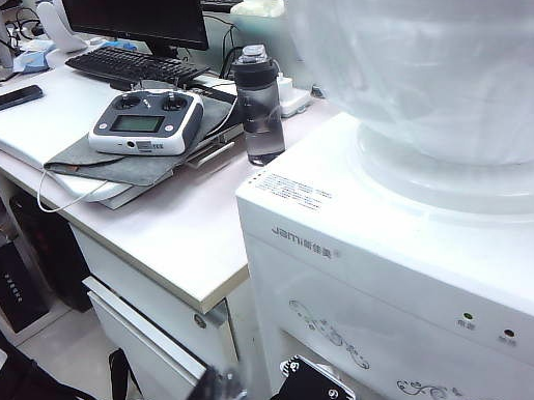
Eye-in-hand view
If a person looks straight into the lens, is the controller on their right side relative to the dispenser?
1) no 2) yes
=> 2)
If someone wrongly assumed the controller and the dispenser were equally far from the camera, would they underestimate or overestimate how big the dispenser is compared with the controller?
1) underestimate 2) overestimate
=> 2)
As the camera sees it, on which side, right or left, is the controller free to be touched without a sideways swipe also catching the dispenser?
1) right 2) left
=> 2)
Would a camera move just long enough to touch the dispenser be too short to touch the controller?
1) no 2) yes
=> 2)
